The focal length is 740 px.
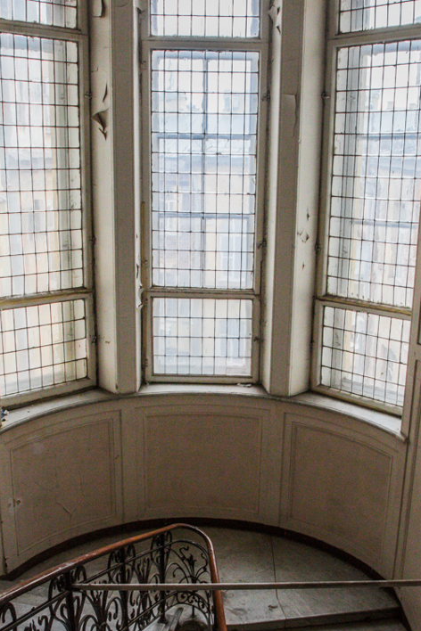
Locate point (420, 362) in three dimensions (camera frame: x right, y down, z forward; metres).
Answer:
(1.48, 0.33, 5.19)

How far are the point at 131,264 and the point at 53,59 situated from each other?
1.68 meters

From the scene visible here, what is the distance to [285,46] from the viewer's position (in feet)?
19.3

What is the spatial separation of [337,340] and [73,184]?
258 cm

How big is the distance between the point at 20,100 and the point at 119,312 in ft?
5.94

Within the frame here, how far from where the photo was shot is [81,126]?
6046 mm

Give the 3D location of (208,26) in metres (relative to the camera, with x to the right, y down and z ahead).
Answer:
(-0.02, -2.33, 6.17)

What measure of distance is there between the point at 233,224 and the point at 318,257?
2.59ft

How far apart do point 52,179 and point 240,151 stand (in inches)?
62.1

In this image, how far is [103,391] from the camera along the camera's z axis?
6.42m

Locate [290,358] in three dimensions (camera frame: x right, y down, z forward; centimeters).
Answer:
(68, 38, 632)

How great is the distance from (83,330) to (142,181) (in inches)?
53.7

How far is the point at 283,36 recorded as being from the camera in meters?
5.87

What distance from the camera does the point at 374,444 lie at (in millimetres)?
5800

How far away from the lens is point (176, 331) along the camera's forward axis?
6.66m

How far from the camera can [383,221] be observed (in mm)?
5828

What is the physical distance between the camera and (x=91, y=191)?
6.18 metres

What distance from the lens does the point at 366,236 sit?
5.99 m
